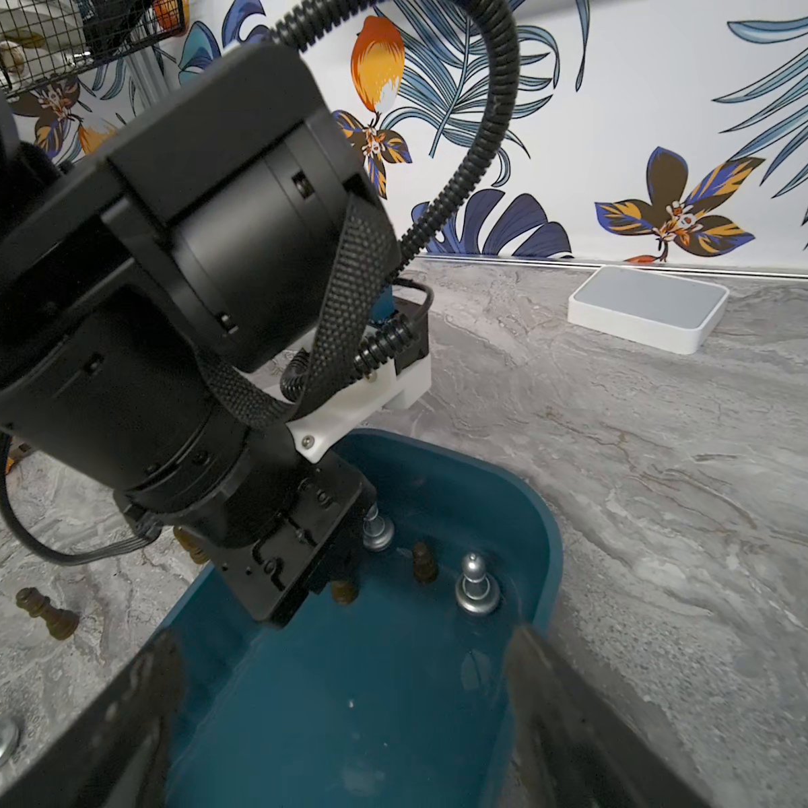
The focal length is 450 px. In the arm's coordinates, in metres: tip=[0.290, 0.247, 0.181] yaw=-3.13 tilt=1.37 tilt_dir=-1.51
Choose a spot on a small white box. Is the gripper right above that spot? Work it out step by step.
Small white box: pixel (658, 310)
Spot straight below the gripper: below the picture
Error right in the picture ≈ 0.233 m
Error up in the picture ≈ 0.298 m
Picture right, in the arm's axes = (cos(yaw), sin(yaw)) = (cos(-3.13), sin(-3.13)) = (-1.000, -0.012)
Picture up, in the arm's axes = (-sin(yaw), cos(yaw)) = (0.012, -1.000)
Move = error right * picture right + error up * picture up = 0.233 * (-1.000, -0.012) + 0.298 * (0.012, -1.000) = (-0.229, -0.301) m
New position = tip + move = (0.290, 0.247) + (-0.229, -0.301) = (0.061, -0.054) m
Distance to move = sqrt((-0.229)^2 + (-0.301)^2) = 0.378 m
Lined up (within 0.02 m)? 0.378 >= 0.02, so no
